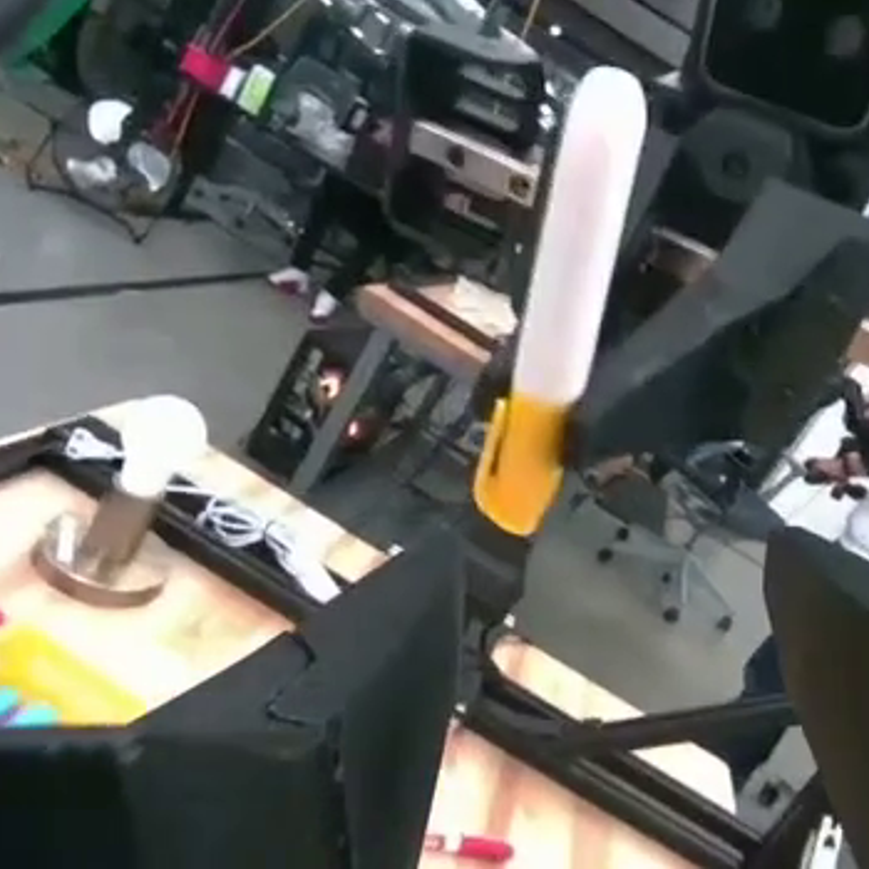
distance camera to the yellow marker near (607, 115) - 10cm
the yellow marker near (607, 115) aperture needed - 1cm
